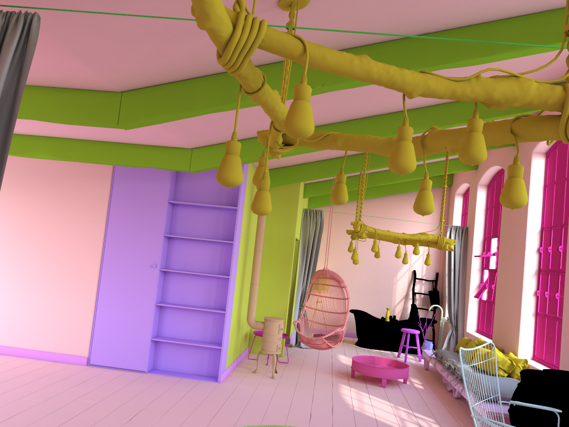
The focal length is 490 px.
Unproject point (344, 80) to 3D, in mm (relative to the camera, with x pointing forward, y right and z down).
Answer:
(3812, 466, -1074)

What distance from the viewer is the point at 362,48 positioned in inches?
150

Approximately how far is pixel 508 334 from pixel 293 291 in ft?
13.9

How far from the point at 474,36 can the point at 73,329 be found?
603cm

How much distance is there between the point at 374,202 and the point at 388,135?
626 cm

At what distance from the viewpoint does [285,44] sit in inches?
63.3

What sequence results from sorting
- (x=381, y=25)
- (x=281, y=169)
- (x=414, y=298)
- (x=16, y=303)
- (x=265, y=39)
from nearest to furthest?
(x=265, y=39) < (x=381, y=25) < (x=16, y=303) < (x=281, y=169) < (x=414, y=298)

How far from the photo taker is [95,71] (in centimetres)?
355

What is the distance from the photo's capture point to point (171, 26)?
3099mm

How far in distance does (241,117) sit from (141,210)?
2469 mm

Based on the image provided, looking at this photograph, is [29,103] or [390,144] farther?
[29,103]

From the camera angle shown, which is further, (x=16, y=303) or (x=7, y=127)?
(x=16, y=303)

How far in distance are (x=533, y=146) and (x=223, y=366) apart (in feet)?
17.3

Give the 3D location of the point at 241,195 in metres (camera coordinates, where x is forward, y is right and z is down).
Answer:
(6.74, -0.59, -0.33)

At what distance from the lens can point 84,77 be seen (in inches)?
146

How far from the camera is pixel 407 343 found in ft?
30.9

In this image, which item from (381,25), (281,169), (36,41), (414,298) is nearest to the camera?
(36,41)

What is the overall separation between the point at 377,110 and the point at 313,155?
6.40 ft

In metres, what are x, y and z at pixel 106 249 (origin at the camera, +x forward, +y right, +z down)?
(6.79, -2.45, 0.42)

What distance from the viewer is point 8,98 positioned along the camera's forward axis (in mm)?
2312

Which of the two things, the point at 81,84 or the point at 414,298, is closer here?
the point at 81,84

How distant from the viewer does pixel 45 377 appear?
5944 mm

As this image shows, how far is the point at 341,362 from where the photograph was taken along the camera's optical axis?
8678 mm
